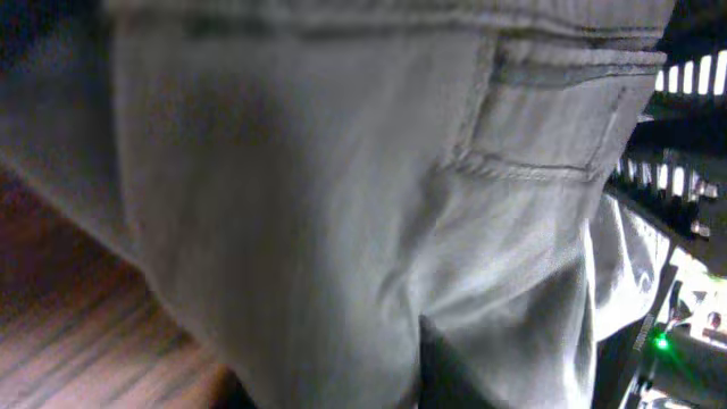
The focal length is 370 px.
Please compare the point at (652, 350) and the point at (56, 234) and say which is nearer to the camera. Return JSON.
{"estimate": "point at (56, 234)"}
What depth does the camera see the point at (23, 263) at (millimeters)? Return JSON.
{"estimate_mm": 67}
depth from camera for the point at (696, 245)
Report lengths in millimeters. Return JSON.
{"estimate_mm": 132}
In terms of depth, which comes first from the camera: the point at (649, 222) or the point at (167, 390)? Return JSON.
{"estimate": "point at (167, 390)"}
